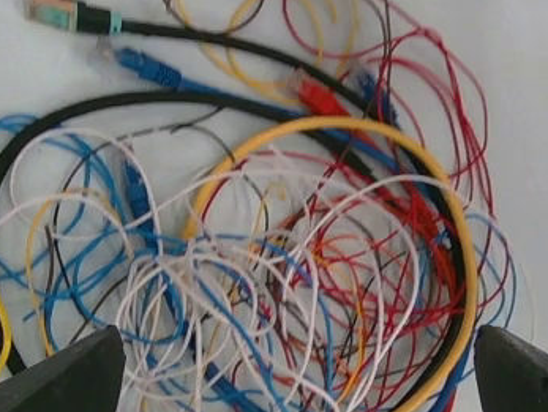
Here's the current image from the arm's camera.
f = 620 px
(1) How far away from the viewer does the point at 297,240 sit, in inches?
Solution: 13.5 inches
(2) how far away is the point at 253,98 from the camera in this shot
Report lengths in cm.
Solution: 35.2 centimeters
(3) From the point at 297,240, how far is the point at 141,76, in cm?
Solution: 11.8 centimeters
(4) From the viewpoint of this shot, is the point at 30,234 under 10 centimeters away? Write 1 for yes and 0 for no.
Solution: 0
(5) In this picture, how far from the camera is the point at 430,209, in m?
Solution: 0.374 meters
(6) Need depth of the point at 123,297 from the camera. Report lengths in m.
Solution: 0.288 meters
